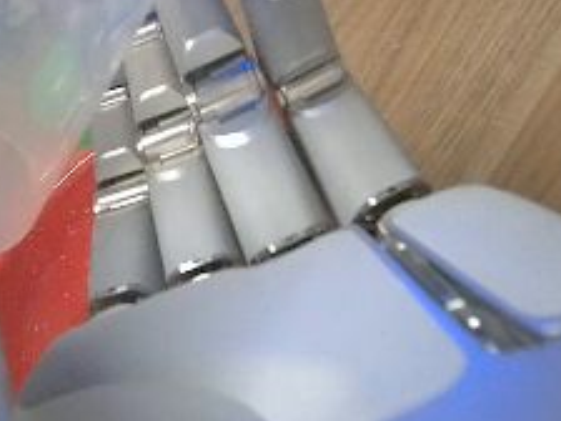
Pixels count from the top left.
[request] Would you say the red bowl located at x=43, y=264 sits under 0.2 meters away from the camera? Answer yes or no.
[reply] no
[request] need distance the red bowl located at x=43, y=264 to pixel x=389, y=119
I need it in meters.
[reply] 0.175 meters
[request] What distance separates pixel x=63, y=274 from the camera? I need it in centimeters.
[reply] 26.8 centimeters
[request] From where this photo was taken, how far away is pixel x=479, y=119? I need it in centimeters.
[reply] 23.4 centimeters
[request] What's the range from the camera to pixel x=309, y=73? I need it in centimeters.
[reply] 10.8 centimeters
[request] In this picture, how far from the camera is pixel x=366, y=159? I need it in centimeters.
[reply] 9.9 centimeters
